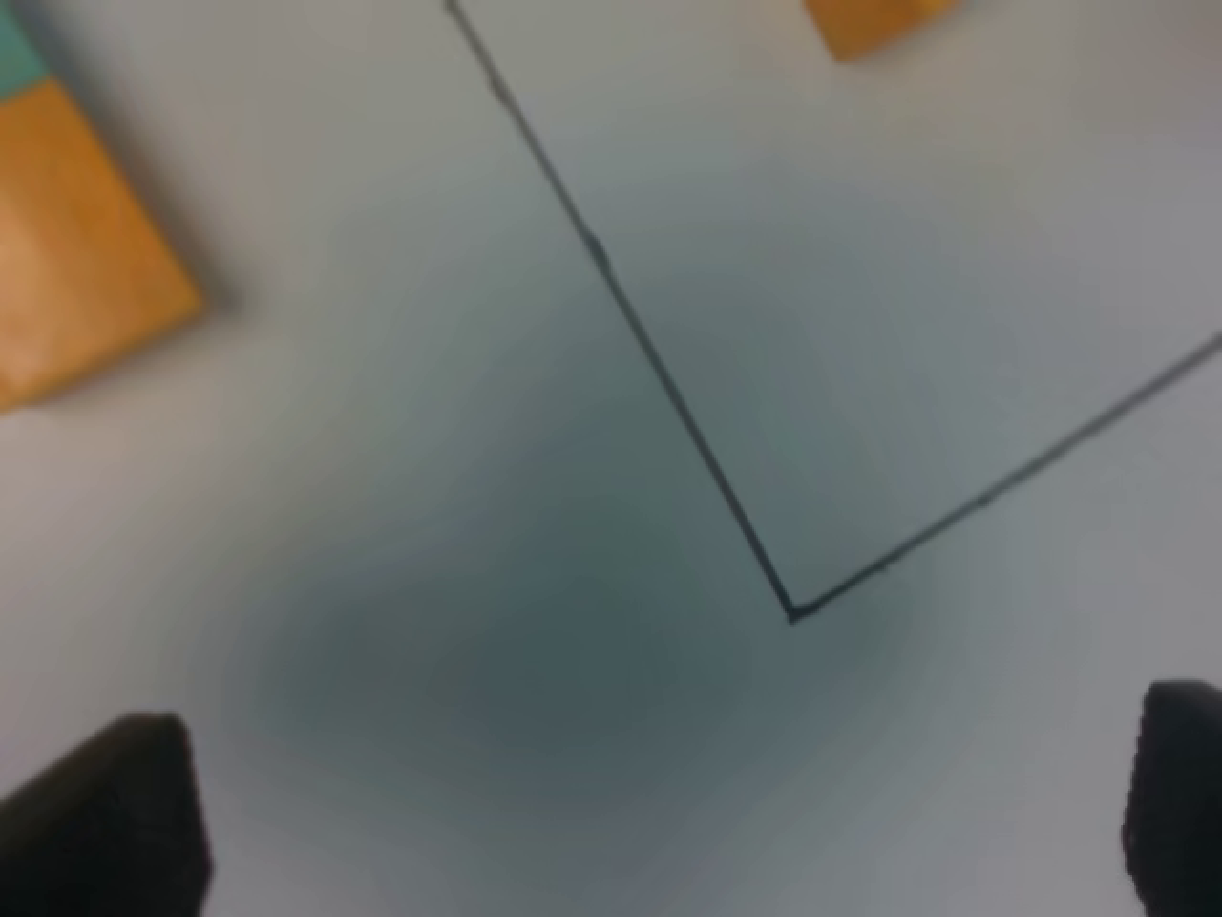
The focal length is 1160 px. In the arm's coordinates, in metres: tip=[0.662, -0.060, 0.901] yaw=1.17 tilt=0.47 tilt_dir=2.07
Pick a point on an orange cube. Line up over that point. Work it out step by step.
Orange cube: at (75, 239)
Where the gripper would land: (416, 582)
Error right in the picture ≈ -0.061 m
Error up in the picture ≈ 0.062 m
Picture right, in the arm's axes = (cos(yaw), sin(yaw)) = (cos(1.17), sin(1.17)) = (0.390, 0.921)
Picture up, in the arm's axes = (-sin(yaw), cos(yaw)) = (-0.921, 0.390)
Move = error right × picture right + error up × picture up = -0.061 × (0.390, 0.921) + 0.062 × (-0.921, 0.390) = (-0.081, -0.032) m
Goal = tip + move = (0.662, -0.060) + (-0.081, -0.032) = (0.581, -0.092) m
Distance to move = √((-0.081)² + (-0.032)²) = 0.087 m
Already lined up (within 0.02 m)? 0.087 ≥ 0.02, so no
